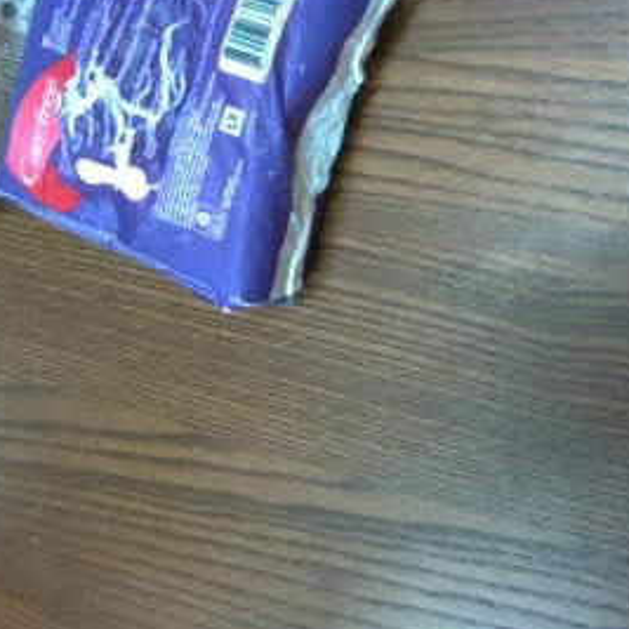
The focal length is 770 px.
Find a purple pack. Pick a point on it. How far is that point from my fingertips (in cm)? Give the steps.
Where the fingertips would meet: at (259, 554), depth ≈ 9.5 cm
Purple pack: at (213, 5), depth ≈ 24.8 cm
Forward = object depth - fingertip depth = 24.8 - 9.5 = 15.3 cm
Right of the fingertips ≈ -1.5 cm
Down from the fingertips ≈ -12.2 cm
Straight-line distance = sqrt(forward^2 + right^2 + down^2) = sqrt(15.3^2 + (-1.5)^2 + (-12.2)^2) = 19.6 cm
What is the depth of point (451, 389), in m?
0.281
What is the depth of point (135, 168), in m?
0.264
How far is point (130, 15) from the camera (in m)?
0.260
